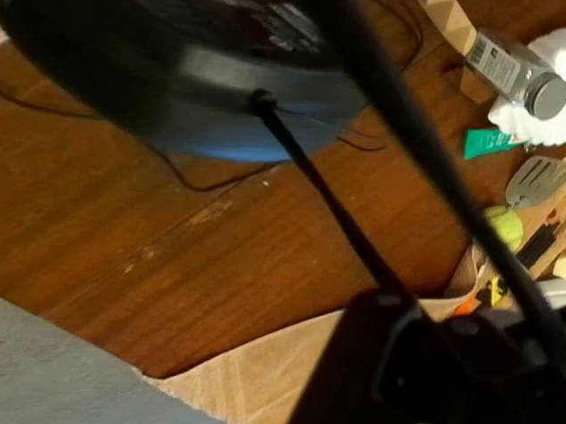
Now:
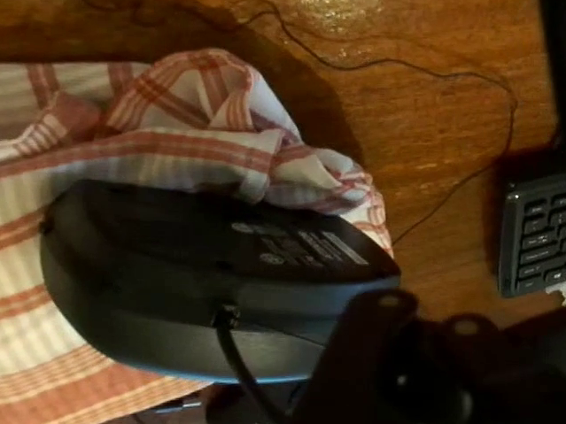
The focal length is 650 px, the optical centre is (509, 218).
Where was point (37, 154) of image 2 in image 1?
out of view
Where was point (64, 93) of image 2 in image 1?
out of view
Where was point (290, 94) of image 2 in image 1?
out of view
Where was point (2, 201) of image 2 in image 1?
out of view
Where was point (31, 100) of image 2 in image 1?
out of view
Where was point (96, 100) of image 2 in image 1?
out of view
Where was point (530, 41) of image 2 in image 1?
out of view
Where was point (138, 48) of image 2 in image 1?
out of view
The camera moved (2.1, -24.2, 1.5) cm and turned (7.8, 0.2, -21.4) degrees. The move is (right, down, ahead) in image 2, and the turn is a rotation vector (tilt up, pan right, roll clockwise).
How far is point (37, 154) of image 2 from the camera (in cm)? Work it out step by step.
In image 1: out of view, so can't triangulate
Depth by eye ≈ 26.0 cm
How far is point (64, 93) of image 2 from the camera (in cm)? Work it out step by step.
In image 1: out of view, so can't triangulate
Depth by eye ≈ 27.7 cm
